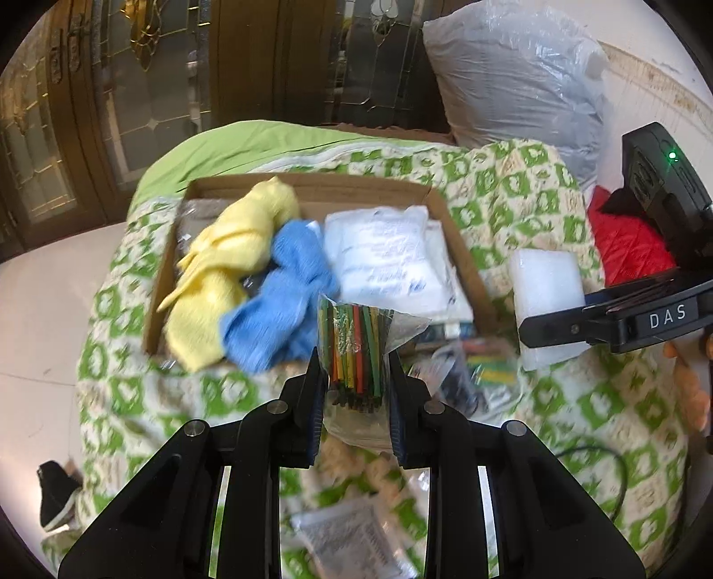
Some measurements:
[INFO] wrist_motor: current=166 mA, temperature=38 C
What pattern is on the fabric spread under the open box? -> Green and white checks with small figures
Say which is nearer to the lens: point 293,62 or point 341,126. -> point 341,126
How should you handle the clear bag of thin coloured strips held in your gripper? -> Grip it gently but firmly so the strips don't bend and the plastic doesn't tear or slip.
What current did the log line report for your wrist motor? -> The log line reported a wrist motor current of 166 mA.
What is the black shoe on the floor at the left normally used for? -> It is worn on the foot to protect it while walking.
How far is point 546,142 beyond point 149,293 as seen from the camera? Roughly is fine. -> 5 in
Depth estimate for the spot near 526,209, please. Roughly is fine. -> 12 in
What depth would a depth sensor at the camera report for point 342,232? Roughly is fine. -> 11 in
